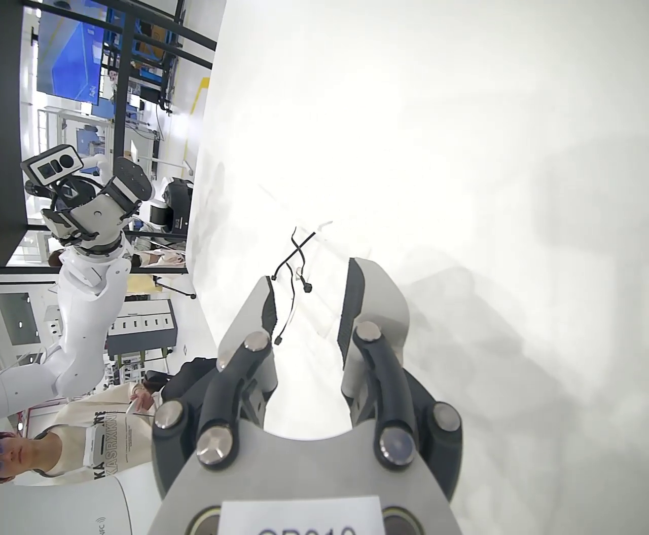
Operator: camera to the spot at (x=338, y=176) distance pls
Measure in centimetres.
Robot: Approx. 18.3 centimetres
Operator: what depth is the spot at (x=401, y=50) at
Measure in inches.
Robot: Approx. 5.5 inches
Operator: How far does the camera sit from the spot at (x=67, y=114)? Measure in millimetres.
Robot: Approx. 2923 millimetres
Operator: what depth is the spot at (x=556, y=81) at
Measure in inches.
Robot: Approx. 3.4 inches
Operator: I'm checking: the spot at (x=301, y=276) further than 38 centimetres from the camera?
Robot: No
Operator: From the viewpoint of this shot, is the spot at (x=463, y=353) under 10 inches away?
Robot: Yes
